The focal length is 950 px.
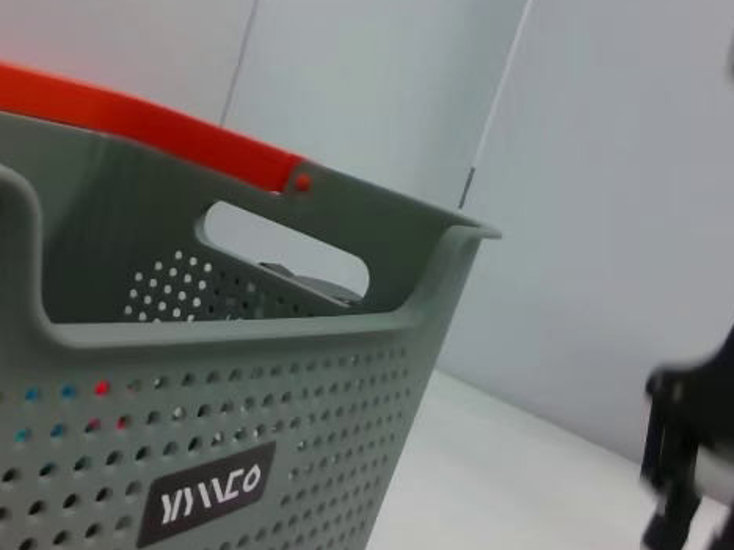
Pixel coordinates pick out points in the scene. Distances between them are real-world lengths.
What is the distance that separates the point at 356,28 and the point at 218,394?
488 mm

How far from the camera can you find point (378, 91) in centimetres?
76.4

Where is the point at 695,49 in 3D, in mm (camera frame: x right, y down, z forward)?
(292, -202, 865)

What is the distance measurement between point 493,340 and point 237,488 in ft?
2.219

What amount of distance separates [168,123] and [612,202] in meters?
0.503

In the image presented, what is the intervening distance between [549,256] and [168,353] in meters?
0.722

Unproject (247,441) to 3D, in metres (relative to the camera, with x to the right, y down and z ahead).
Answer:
(-0.037, 0.052, 0.297)

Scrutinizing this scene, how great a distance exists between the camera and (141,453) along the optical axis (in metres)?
0.259

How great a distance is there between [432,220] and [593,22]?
0.529 meters

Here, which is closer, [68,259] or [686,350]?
[68,259]

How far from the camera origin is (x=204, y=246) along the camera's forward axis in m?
0.520

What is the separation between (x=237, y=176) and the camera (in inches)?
20.18

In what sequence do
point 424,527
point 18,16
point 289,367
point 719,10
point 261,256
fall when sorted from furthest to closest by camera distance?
point 719,10 > point 261,256 > point 424,527 > point 18,16 > point 289,367

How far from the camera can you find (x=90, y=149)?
0.519 metres

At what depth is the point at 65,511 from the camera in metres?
0.241

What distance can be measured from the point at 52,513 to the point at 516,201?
74.9cm

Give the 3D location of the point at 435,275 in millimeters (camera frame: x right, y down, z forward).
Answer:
(26, 0, 368)

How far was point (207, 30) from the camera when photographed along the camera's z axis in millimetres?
584

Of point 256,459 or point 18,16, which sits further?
point 18,16

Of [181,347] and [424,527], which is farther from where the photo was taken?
[424,527]

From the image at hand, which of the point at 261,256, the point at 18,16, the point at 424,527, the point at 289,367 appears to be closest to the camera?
the point at 289,367

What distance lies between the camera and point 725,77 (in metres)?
0.855

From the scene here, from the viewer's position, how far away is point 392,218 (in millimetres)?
464
